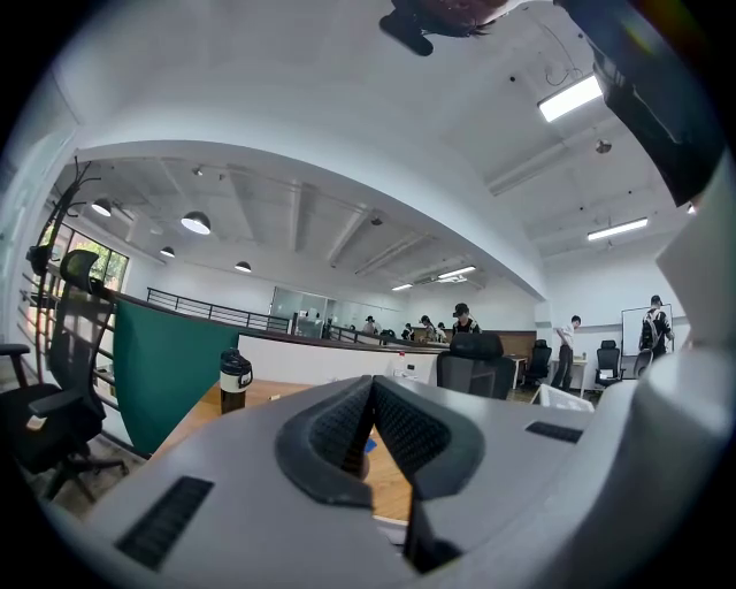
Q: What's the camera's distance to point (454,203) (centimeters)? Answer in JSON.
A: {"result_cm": 163.6}
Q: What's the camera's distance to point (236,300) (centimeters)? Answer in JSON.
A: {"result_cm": 464.9}
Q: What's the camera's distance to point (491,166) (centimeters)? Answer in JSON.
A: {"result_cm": 185.5}
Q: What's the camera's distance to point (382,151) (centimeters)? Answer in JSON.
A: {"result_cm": 130.3}
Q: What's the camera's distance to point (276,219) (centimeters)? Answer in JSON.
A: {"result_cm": 398.1}
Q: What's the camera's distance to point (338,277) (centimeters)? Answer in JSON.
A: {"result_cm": 577.6}
